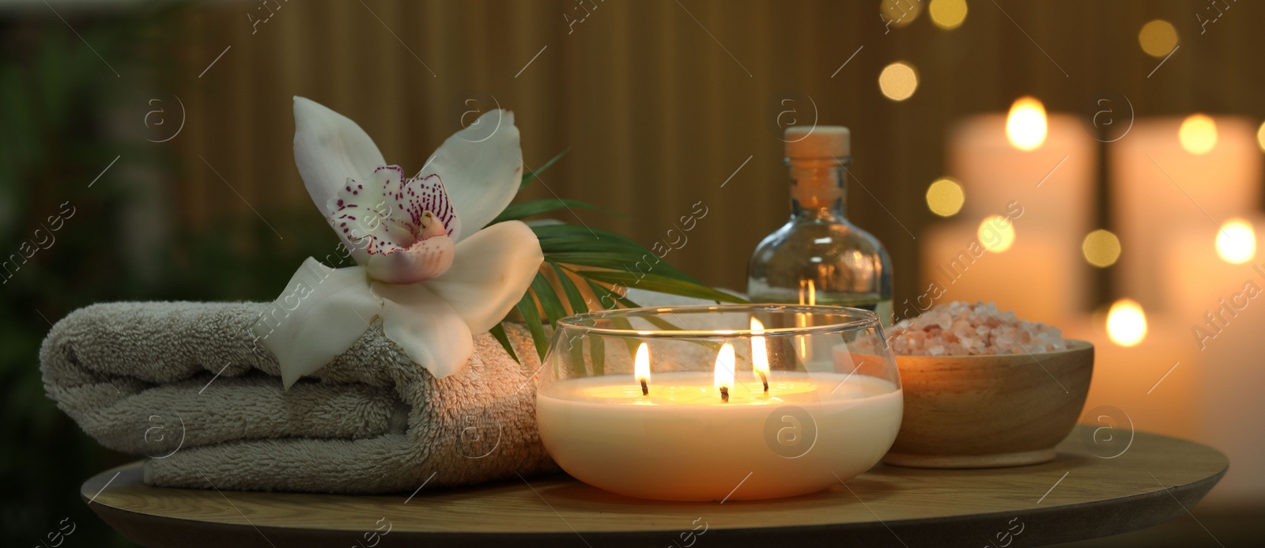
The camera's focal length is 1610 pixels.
Question: What's the white orchid flower's width? [mm] A rough figure will do. Leave out the unit.
Answer: 118

Question: From the image, estimate how long the glass bowl candle at 719,398 really is. [mm] A rough figure will do. Leave out the unit.
Answer: 135

Question: Is the breadth of the glass bottle smaller than 82 mm? True or false?
Answer: true

